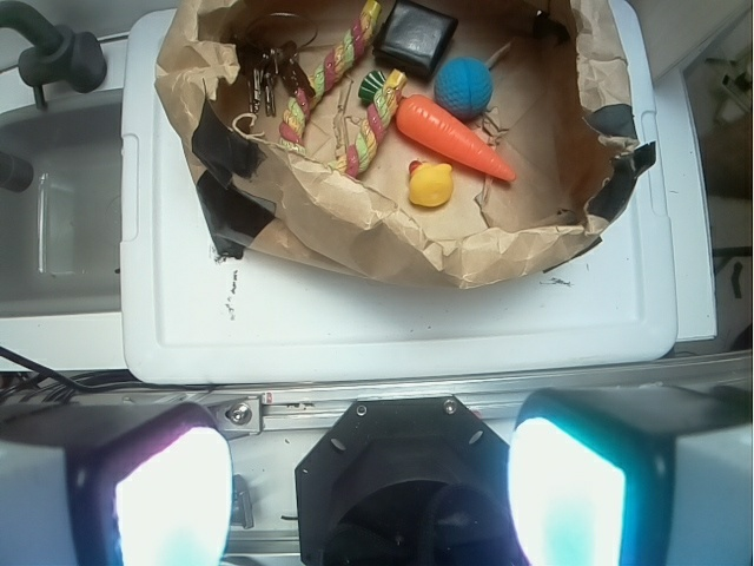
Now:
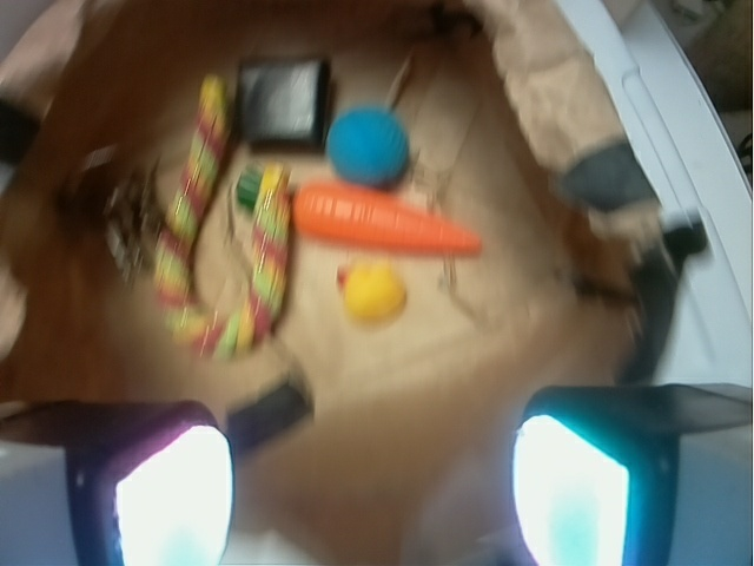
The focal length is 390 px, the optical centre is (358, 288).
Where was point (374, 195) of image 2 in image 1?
[456, 121]
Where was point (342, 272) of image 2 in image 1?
[413, 164]
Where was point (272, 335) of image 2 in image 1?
hidden
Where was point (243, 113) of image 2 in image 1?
[388, 31]
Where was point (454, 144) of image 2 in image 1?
[518, 112]
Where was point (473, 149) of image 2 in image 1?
[529, 119]
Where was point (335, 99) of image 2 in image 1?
[450, 50]
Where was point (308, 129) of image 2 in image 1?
[429, 59]
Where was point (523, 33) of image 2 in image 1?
[595, 37]
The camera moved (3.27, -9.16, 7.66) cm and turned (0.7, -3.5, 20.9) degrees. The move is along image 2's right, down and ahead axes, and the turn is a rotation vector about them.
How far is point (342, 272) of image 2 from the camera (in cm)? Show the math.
Same point in image 1: (413, 164)
Lens distortion: small
Corrected for the turn = (413, 164) rotated by (-0.7, 3.5, -20.9) degrees = (389, 153)
Shift in y = 153 − 272 = -119 px
Pixels from centre = 153 − 288 = -135 px
Depth = (focal length × move down − pixels from centre × move ahead) / shift = (390 × (-9.16) − (-135) × 7.66) / (-119) = (-3572.4 − (-1034.1)) / (-119) = -2538.3 / (-119) = 21.3 cm
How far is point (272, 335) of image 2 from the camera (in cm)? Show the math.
Same point in image 1: hidden, so can't triangulate
Depth ≈ 21.9 cm
